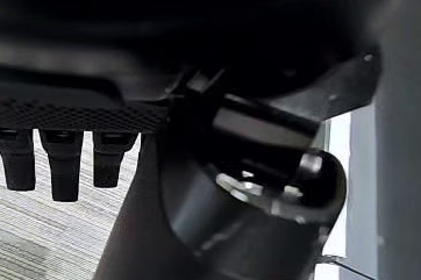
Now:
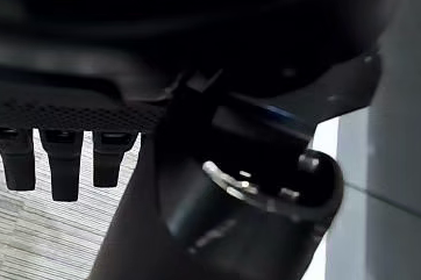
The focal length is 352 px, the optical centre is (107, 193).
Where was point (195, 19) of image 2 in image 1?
on the gripper
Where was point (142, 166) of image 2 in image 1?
on the gripper
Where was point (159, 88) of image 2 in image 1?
on the gripper
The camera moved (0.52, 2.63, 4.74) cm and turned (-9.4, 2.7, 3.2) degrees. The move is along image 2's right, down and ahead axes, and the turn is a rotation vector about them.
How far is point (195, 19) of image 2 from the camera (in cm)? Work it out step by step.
Match in image 1: it moves with the camera, so can't triangulate
Depth by eye ≈ 5.1 cm
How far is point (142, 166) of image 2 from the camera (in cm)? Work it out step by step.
Match in image 1: it moves with the camera, so can't triangulate
Depth by eye ≈ 7.2 cm
